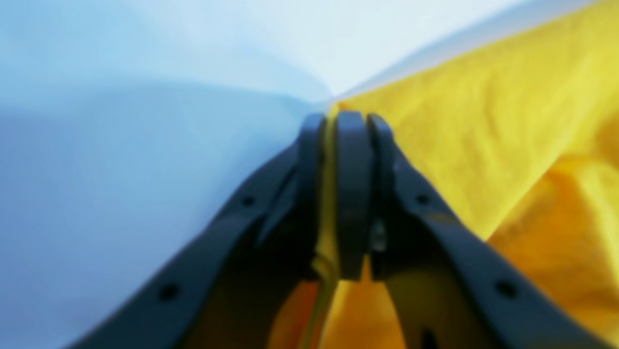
> How much distance separates the camera from the surface at (295,218)? Answer in cm.
8.9 cm
> The surface at (161,297) or the surface at (303,173), farther from camera?
the surface at (303,173)
> Quick sanity check: the surface at (435,238) more than 4 cm out from the camera? True or false?
true
> Estimate the camera's range to the surface at (305,160). Answer in cm.
9.3 cm
> Determine whether the surface at (447,226) is positioned at a distance of less than 15 cm from the camera. True or false?
true
